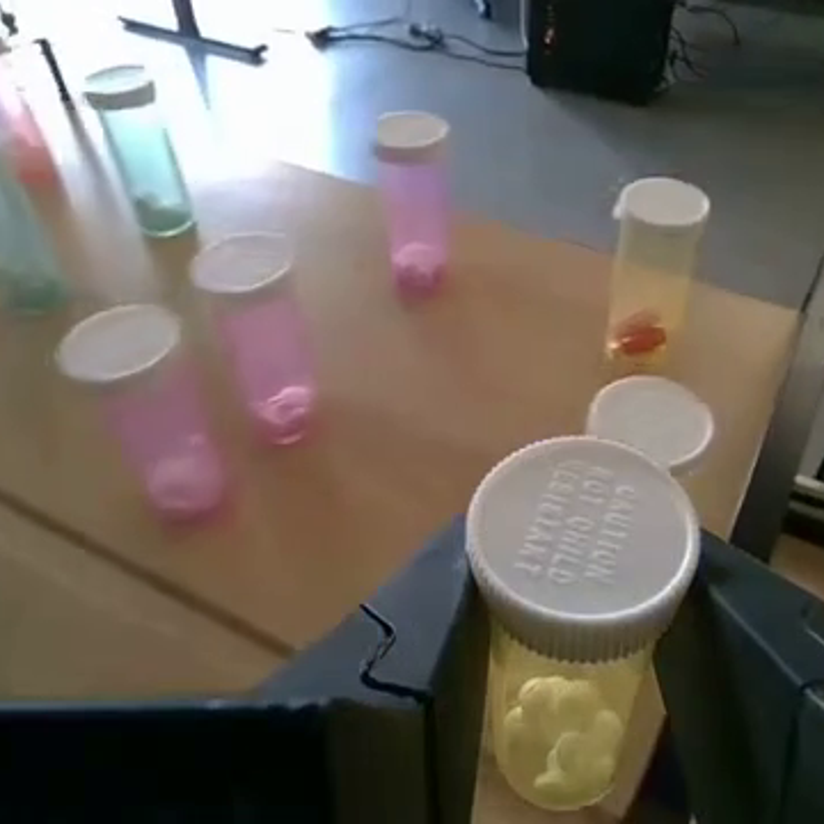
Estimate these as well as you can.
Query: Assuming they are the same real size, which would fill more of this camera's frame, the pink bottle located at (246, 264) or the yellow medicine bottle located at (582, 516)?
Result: the yellow medicine bottle
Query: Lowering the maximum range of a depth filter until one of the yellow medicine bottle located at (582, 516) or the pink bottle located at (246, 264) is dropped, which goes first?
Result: the pink bottle
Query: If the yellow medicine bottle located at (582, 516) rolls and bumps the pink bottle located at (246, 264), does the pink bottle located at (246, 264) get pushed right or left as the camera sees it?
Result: left
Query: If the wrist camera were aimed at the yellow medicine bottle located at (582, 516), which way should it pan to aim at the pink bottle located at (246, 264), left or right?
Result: left
